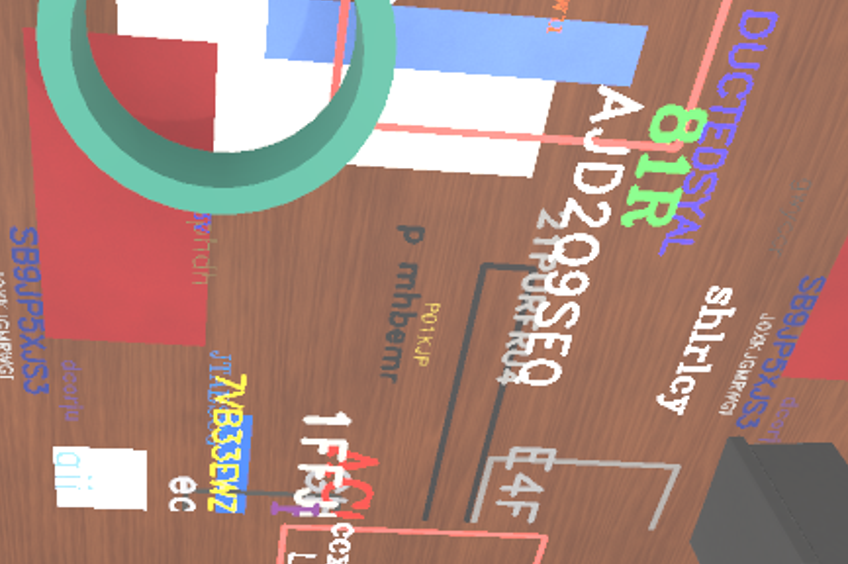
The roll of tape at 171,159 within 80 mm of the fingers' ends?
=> No
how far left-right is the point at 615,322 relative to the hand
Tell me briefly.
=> Around 117 mm right.
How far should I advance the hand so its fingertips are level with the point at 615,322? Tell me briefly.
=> 174 mm more.
